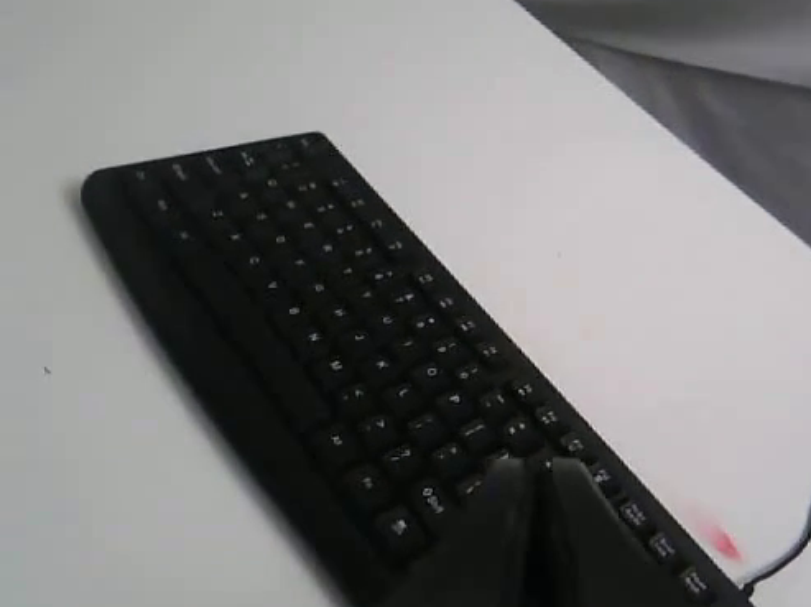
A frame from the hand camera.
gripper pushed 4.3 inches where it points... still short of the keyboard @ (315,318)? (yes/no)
yes

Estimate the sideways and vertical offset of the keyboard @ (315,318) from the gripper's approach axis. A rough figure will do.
4 inches to the left, 2 inches down

